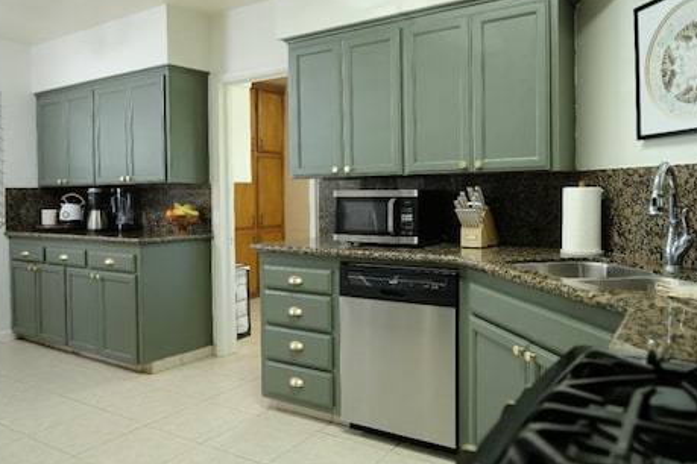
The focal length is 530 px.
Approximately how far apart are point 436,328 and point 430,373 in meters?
0.22

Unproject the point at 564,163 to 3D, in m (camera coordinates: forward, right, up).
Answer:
(2.53, 1.02, 0.33)

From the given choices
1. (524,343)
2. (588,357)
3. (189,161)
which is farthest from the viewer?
(189,161)

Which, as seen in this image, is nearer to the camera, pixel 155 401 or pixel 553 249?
pixel 553 249

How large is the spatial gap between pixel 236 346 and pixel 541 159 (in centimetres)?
286

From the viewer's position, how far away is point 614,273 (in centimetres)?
222

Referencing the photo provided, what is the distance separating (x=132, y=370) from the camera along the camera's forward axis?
386cm

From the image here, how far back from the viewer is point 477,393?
2.38 meters

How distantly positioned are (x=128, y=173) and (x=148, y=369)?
151cm

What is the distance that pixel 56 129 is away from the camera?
4.65 meters

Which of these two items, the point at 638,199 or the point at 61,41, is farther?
the point at 61,41

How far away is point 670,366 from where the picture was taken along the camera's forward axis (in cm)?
87

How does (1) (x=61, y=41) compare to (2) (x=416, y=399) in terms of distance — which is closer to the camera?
(2) (x=416, y=399)

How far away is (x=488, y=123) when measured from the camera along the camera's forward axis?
261 centimetres

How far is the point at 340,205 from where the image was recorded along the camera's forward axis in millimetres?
3002

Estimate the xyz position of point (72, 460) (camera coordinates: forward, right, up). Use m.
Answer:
(2.56, -1.31, -1.08)

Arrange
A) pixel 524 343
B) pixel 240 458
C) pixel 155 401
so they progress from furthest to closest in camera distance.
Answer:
pixel 155 401 → pixel 240 458 → pixel 524 343

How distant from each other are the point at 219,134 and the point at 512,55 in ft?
7.79

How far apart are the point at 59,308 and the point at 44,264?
1.31 ft

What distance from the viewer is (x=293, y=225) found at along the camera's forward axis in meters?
6.26

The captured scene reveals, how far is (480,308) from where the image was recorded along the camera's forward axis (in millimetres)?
2333

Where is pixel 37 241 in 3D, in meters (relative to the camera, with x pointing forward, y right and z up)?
(4.40, -2.58, -0.08)

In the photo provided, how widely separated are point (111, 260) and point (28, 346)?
1422 millimetres
